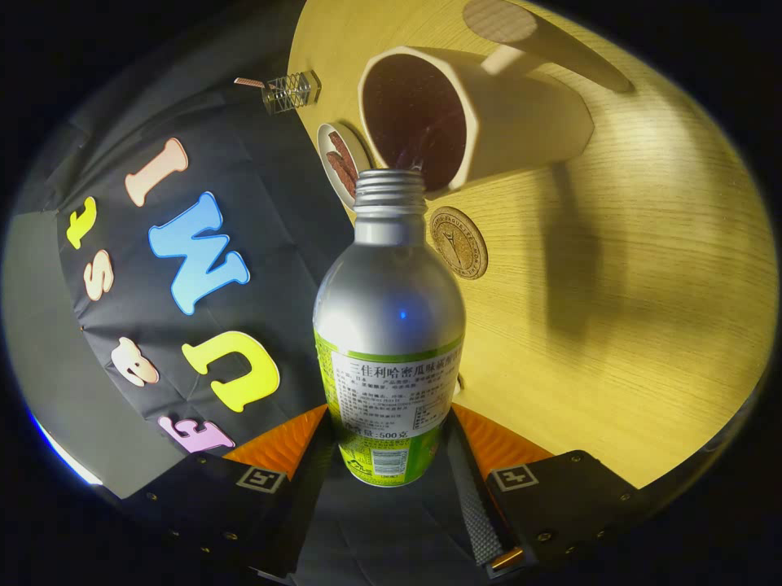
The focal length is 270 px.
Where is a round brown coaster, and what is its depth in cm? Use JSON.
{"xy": [457, 237], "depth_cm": 33.2}
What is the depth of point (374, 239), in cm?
9.3
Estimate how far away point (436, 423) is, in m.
0.115
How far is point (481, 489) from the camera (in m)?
0.066
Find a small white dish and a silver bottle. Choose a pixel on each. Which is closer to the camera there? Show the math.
Small white dish: pixel (348, 137), depth ≈ 35.3 cm
Silver bottle: pixel (388, 306), depth ≈ 8.6 cm
Compare the depths: 8.6 < 35.3
Closer to the camera: silver bottle
